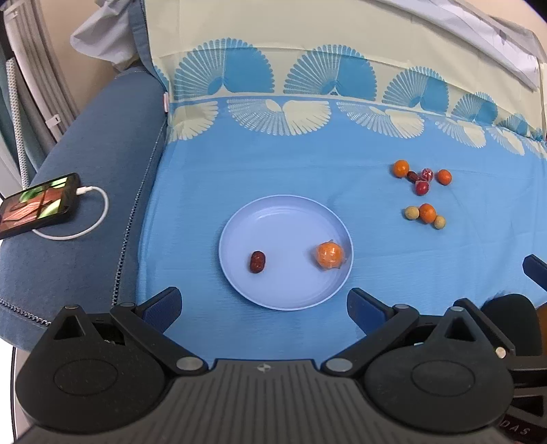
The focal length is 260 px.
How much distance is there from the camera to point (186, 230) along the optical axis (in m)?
0.419

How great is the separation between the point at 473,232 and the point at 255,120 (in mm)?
580

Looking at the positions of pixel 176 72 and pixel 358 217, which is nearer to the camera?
pixel 358 217

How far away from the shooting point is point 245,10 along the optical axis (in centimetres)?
45.5

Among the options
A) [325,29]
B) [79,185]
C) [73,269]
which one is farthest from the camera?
[325,29]

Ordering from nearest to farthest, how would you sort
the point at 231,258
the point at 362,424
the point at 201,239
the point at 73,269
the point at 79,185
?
the point at 362,424
the point at 73,269
the point at 79,185
the point at 231,258
the point at 201,239

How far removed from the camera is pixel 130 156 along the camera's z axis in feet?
1.311

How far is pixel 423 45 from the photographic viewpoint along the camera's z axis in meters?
0.503

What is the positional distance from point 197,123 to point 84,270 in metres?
0.487

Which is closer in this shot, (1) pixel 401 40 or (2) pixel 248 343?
(2) pixel 248 343

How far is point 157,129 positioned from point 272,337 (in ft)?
1.656

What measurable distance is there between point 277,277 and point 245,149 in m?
0.314

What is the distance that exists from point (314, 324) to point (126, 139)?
17.47 inches

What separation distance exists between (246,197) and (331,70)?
0.450 metres

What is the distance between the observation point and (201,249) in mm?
399

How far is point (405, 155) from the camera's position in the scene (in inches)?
21.11

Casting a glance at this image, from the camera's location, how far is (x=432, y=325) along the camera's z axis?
7.9 centimetres

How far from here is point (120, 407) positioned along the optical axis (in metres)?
0.038

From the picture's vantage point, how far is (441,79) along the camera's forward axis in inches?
22.49

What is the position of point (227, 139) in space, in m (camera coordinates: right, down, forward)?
(-0.092, -0.210, 0.572)

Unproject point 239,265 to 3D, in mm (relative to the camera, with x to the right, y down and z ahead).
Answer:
(-40, 56, 377)

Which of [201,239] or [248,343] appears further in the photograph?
[201,239]

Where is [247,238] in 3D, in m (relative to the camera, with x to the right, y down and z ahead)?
(-0.031, 0.018, 0.403)
